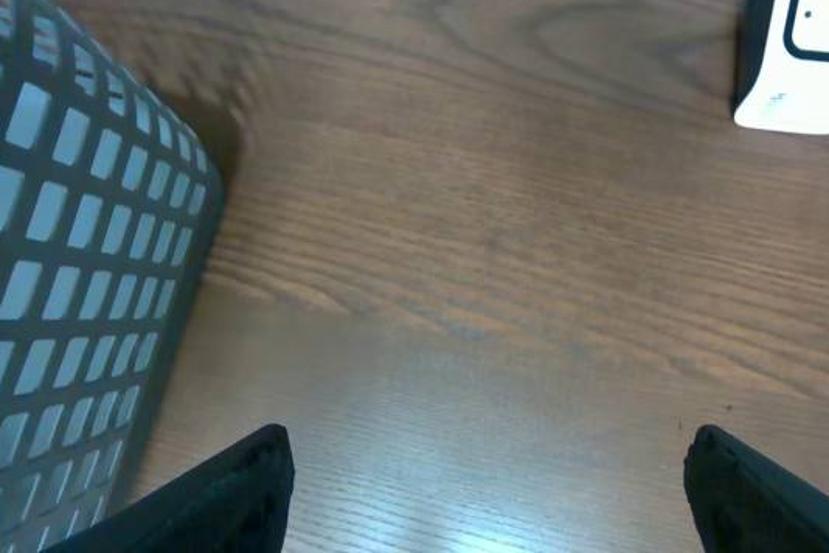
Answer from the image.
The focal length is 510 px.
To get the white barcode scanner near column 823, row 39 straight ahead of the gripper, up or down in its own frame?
The gripper should go up.
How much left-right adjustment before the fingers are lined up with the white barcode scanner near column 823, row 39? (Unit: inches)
It's 8.7 in to the right.
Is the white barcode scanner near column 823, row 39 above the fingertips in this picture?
Yes.
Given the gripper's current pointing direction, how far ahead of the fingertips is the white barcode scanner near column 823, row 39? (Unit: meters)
0.293 m from the fingertips.
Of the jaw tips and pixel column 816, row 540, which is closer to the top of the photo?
The jaw tips are nearer the top of the photo than pixel column 816, row 540.
